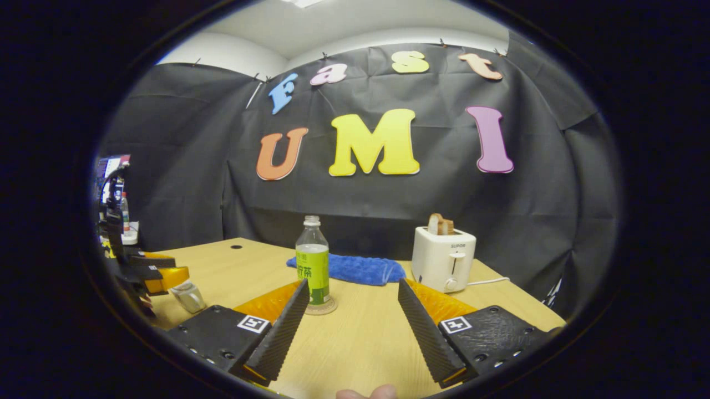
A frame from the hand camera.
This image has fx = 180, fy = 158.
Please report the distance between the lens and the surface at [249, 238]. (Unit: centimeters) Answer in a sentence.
In camera coordinates, the surface at [249, 238] has a depth of 86 cm.

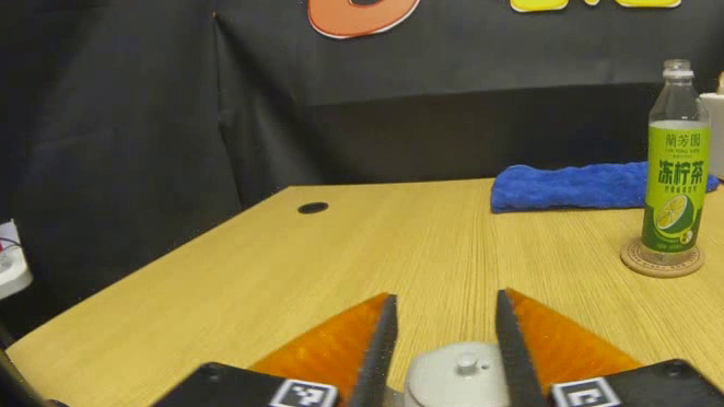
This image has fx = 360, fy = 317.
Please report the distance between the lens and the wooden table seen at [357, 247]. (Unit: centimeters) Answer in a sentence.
In camera coordinates, the wooden table seen at [357, 247] has a depth of 42 cm.

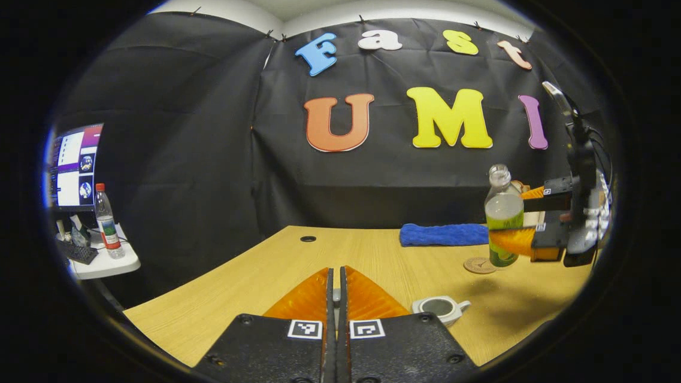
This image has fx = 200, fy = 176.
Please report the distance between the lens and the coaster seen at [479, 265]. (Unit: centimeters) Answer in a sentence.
In camera coordinates, the coaster seen at [479, 265] has a depth of 32 cm.

